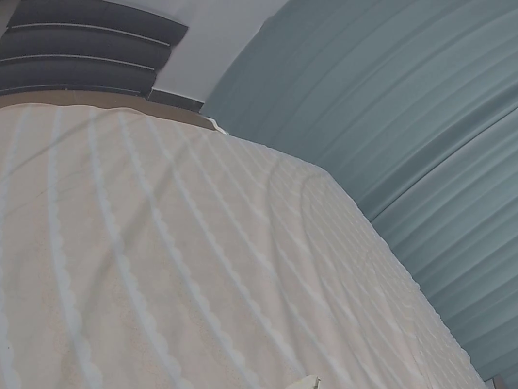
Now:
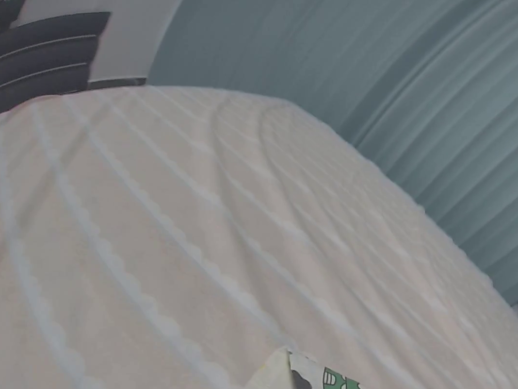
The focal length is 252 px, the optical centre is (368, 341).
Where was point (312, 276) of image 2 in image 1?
[329, 339]
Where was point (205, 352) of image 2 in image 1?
[260, 380]
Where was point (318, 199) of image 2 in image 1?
[338, 275]
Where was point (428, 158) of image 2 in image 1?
[430, 241]
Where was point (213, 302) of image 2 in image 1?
[266, 347]
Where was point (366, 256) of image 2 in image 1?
[367, 328]
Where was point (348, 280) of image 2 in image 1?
[352, 346]
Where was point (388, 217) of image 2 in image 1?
[388, 294]
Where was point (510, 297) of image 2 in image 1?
[485, 373]
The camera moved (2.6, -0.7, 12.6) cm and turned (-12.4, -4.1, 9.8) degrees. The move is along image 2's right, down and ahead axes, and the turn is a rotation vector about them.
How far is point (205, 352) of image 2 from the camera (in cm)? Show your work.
Same point in image 1: (260, 380)
Lens distortion: too large to triangulate
Depth by eye ≈ 18.8 cm
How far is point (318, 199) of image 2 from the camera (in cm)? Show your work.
Same point in image 1: (338, 275)
Lens distortion: too large to triangulate
Depth by eye ≈ 44.8 cm
